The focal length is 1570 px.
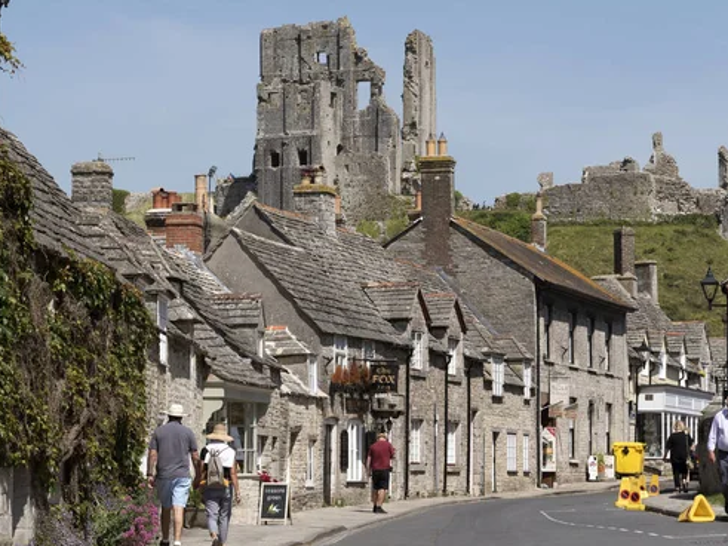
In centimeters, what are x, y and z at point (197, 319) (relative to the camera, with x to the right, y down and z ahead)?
(-290, 82, 2751)

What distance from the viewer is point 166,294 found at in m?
25.3

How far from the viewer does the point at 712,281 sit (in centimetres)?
3467

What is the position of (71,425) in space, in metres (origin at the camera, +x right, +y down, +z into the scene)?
(-3.40, 1.77, 18.36)

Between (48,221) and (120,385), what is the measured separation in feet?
8.02

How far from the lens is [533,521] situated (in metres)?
25.1

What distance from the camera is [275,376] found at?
32.4 m

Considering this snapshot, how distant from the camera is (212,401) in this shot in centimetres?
2840

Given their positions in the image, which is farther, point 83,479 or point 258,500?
point 258,500

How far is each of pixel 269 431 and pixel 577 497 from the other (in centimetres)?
1127

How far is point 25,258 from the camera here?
54.4ft

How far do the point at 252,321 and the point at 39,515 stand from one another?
606 inches

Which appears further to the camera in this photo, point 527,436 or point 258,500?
point 527,436

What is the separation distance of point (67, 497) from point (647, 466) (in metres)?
41.2

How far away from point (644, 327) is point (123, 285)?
49.4 m

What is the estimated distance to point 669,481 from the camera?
2020 inches

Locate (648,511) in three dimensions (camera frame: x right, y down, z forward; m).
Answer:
(4.98, 4.16, 27.45)

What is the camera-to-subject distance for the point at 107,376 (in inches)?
772

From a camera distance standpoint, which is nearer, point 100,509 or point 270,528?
point 100,509

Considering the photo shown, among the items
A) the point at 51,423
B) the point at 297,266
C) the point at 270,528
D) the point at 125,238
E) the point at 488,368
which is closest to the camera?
the point at 51,423

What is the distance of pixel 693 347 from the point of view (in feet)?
234

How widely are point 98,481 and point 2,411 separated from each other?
13.2 ft

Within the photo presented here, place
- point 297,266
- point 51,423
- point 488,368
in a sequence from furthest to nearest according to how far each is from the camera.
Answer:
point 488,368 → point 297,266 → point 51,423
